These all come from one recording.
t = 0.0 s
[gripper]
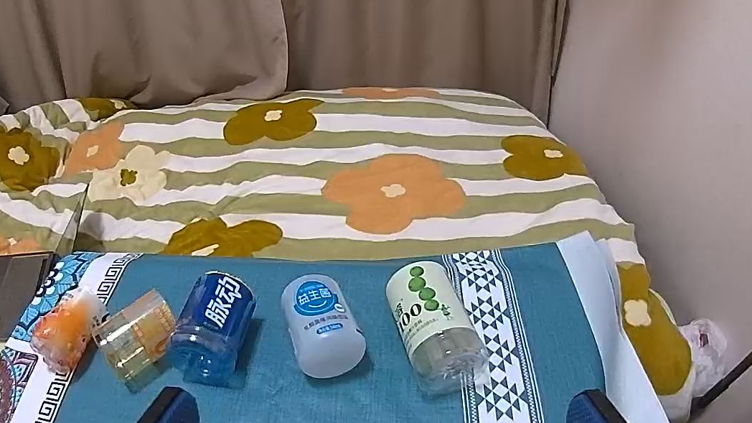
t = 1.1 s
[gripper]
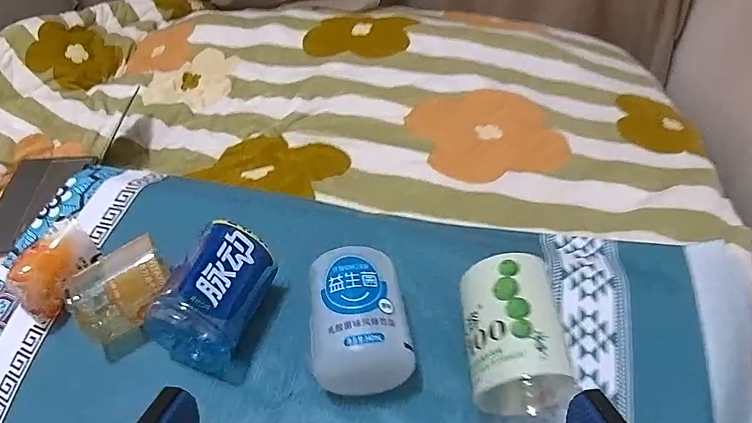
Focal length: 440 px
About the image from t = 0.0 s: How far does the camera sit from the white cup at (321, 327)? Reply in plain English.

About 0.355 m.

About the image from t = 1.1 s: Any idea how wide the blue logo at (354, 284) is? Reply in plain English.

0.037 m, roughly.

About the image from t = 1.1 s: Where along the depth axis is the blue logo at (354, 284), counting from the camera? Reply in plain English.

About 0.256 m.

